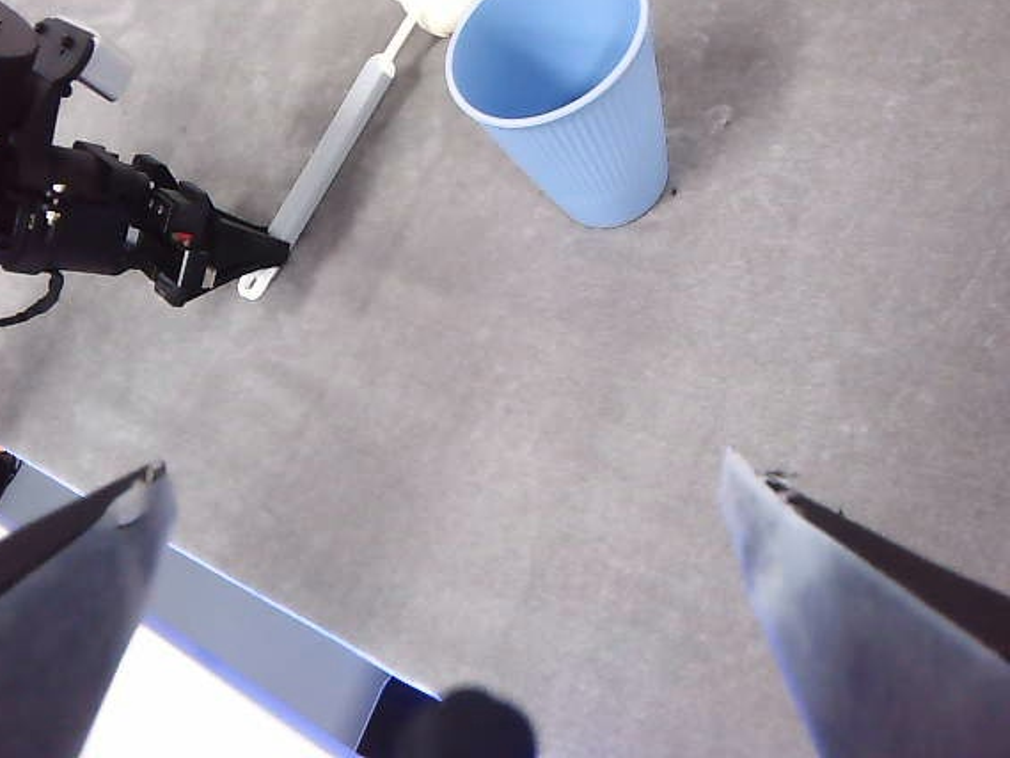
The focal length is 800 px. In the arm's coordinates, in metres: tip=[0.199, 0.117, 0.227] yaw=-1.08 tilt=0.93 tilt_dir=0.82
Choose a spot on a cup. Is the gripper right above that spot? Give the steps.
Cup: pixel (551, 57)
Spot straight below the gripper: (673, 646)
Offset right in the image ≈ -0.014 m
Offset up in the image ≈ 0.246 m
Image right, in the arm's axes = (cos(yaw), sin(yaw)) = (cos(-1.08), sin(-1.08)) = (0.471, -0.882)
Image up, in the arm's axes = (-sin(yaw), cos(yaw)) = (0.882, 0.471)
Move = offset right * image right + offset up * image up = -0.014 * (0.471, -0.882) + 0.246 * (0.882, 0.471) = (0.210, 0.128) m
New position = tip + move = (0.199, 0.117) + (0.210, 0.128) = (0.409, 0.245) m
Distance to move = sqrt(0.210^2 + 0.128^2) = 0.246 m
Lined up (within 0.02 m)? 0.246 >= 0.02, so no
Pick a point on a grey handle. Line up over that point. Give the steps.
Grey handle: pixel (377, 73)
Spot straight below the gripper: (673, 646)
Offset right in the image ≈ -0.134 m
Offset up in the image ≈ 0.327 m
Image right, in the arm's axes = (cos(yaw), sin(yaw)) = (cos(-1.08), sin(-1.08)) = (0.471, -0.882)
Image up, in the arm's axes = (-sin(yaw), cos(yaw)) = (0.882, 0.471)
Move = offset right * image right + offset up * image up = -0.134 * (0.471, -0.882) + 0.327 * (0.882, 0.471) = (0.225, 0.272) m
New position = tip + move = (0.199, 0.117) + (0.225, 0.272) = (0.424, 0.389) m
Distance to move = sqrt(0.225^2 + 0.272^2) = 0.353 m
Lined up before moving (within 0.02 m)? 0.353 >= 0.02, so no
